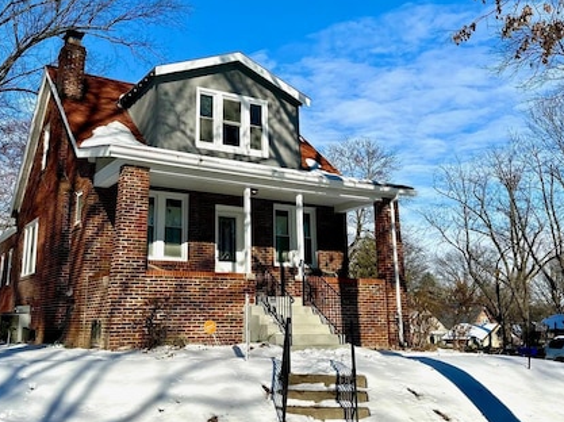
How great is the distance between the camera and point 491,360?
12.4 m

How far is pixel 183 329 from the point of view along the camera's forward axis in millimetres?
12190

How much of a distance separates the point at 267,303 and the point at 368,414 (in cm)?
509

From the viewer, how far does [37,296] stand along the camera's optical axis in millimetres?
15948

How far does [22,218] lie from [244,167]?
9950 mm

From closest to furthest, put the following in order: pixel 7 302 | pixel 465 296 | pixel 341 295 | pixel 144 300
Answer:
1. pixel 144 300
2. pixel 341 295
3. pixel 7 302
4. pixel 465 296

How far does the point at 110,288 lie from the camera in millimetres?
11480

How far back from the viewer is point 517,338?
136 feet

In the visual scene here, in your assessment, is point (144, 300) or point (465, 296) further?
point (465, 296)

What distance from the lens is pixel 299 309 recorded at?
13.4 m

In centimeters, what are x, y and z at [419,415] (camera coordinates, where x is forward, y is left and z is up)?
(860, -190, -284)

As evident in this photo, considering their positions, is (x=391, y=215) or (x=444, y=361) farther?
(x=391, y=215)

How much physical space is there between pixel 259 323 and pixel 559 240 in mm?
32208

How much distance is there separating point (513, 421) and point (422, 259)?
135 feet

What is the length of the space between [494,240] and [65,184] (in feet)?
101

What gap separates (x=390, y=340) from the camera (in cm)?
1500

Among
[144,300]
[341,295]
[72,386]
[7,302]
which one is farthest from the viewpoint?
[7,302]

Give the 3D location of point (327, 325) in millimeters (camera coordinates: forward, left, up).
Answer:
(13508, -1007, -2543)

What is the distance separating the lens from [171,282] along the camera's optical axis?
1218cm

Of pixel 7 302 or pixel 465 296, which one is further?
pixel 465 296

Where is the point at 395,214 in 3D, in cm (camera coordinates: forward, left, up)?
(1594, -300, -7)

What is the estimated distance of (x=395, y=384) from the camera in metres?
9.67

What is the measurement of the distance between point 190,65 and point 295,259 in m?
5.80
